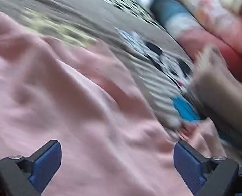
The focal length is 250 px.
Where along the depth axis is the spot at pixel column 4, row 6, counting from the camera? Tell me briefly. Somewhere near 329 millimeters.
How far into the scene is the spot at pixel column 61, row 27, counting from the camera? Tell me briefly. Looks like 395 millimeters.
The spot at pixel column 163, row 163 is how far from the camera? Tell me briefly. Around 289 millimeters.
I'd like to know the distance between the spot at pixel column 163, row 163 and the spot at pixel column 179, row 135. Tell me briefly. Straight line: 91 millimeters.
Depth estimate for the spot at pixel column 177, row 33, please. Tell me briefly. Maybe 827 millimeters.
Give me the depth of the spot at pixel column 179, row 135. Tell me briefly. Looks like 370 millimeters.
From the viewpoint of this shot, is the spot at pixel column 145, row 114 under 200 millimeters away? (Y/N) N
